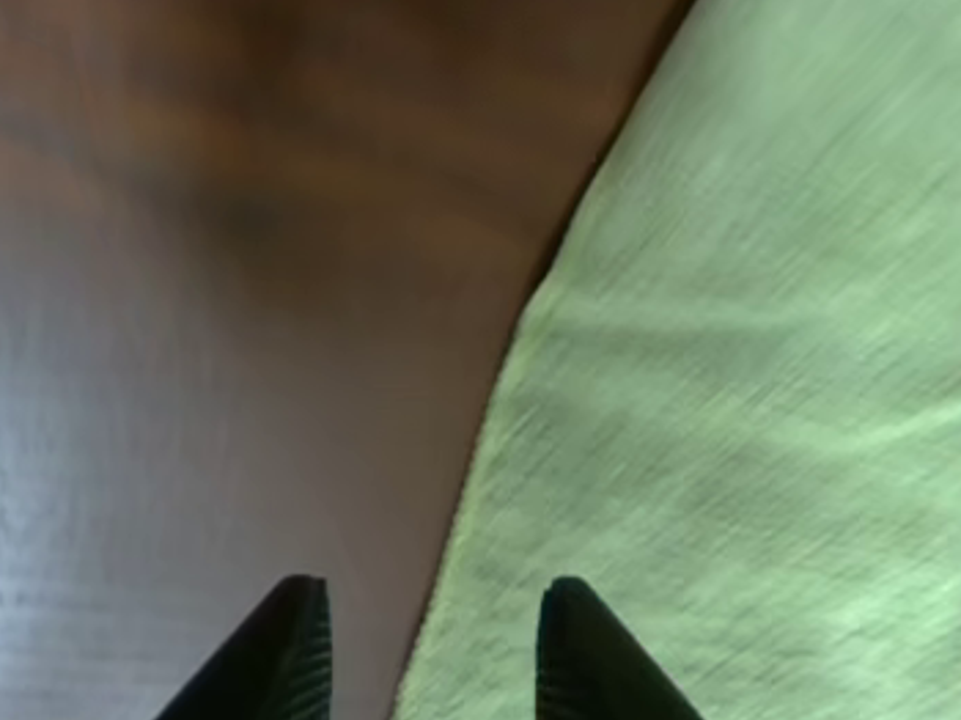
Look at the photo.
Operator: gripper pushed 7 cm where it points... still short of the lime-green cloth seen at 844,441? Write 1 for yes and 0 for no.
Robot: 1
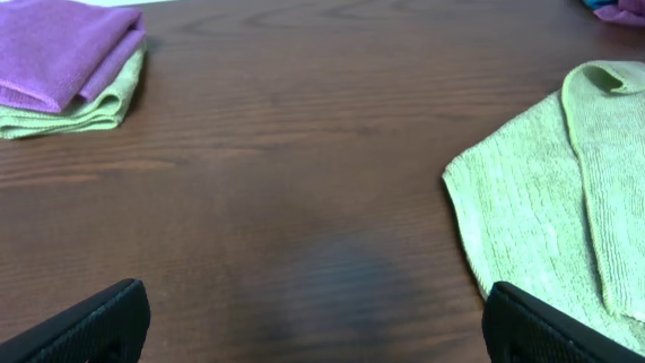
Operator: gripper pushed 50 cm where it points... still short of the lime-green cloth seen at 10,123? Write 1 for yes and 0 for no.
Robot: 0
